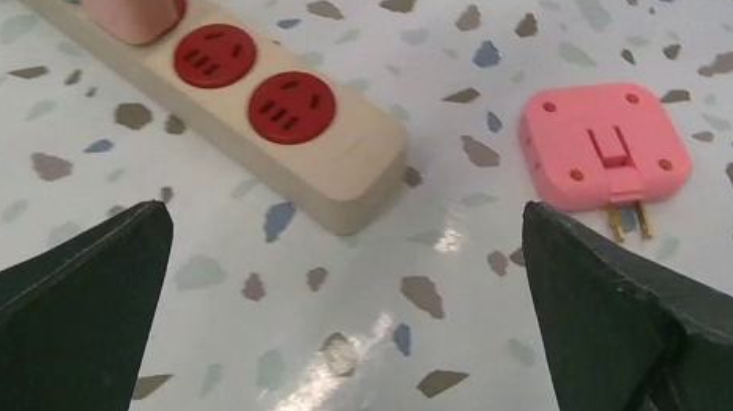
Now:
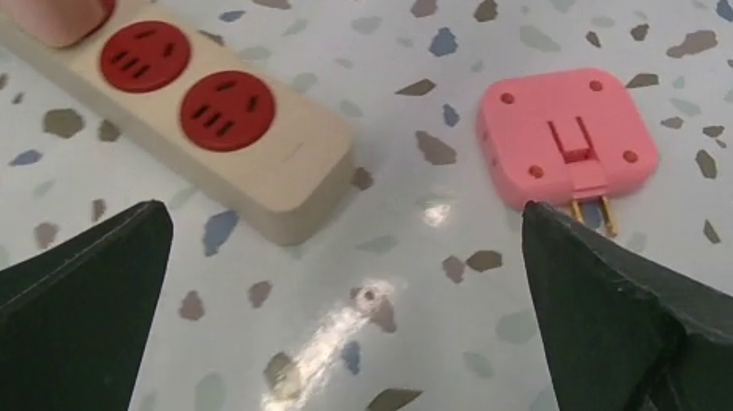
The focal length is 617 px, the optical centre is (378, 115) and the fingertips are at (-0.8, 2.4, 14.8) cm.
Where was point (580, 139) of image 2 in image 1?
[618, 147]
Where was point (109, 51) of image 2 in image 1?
[182, 49]
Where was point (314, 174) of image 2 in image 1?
[374, 167]
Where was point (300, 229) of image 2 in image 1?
[355, 220]
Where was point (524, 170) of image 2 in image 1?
[565, 174]
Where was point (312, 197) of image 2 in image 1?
[370, 189]
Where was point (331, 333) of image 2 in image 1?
[384, 317]
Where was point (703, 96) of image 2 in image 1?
out of view
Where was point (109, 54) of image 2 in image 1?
[182, 52]
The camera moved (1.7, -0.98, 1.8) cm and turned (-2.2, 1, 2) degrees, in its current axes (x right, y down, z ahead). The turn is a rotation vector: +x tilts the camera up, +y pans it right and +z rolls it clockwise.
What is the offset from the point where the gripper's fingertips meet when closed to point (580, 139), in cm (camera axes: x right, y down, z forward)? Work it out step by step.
Match in image 1: (618, 147)
Lens distortion: small
Corrected for the turn = (618, 147) rotated by (2.2, -1, -2) degrees = (606, 115)
Disparity in x = 606 - 580 = 26 px
Pixels from centre = 606 - 378 = 228 px
Depth = (focal length · move right - pixels from centre · move ahead) / disparity = (617 · 1.7 - 228 · 1.8) / 26 = (1048.9 - 410.4) / 26 = 638.5 / 26 = 24.6 cm
Right of the camera = (x - centre x) · depth / focal length = (580 - 378) · 24.6 / 617 = 8.1 cm
Down from the camera = (y - centre y) · depth / focal length = (139 - 115) · 24.6 / 617 = 1.0 cm
Offset = (right, down, depth) - fingertips = (8.1, 1.0, 24.6) - (-0.8, 2.4, 14.8) = (8.9, -1.4, 9.8) cm
Would the fingertips close on that exact spot? no
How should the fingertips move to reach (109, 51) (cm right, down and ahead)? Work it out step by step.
Match in image 1: (182, 49)
Lens distortion: small
Corrected for the turn = (182, 49) rotated by (2.2, -1, -2) degrees = (167, 32)
Disparity in x = 167 - 109 = 58 px
Pixels from centre = 167 - 378 = -211 px
Depth = (focal length · move right - pixels from centre · move ahead) / disparity = (617 · 1.7 - (-211) · 1.8) / 58 = (1048.9 - (-379.8)) / 58 = 1428.7 / 58 = 24.6 cm
Right of the camera = (x - centre x) · depth / focal length = (109 - 378) · 24.6 / 617 = -10.7 cm
Down from the camera = (y - centre y) · depth / focal length = (51 - 115) · 24.6 / 617 = -2.6 cm
Offset = (right, down, depth) - fingertips = (-10.7, -2.6, 24.6) - (-0.8, 2.4, 14.8) = (-9.9, -5.0, 9.8) cm
Would the fingertips close on that exact spot? no
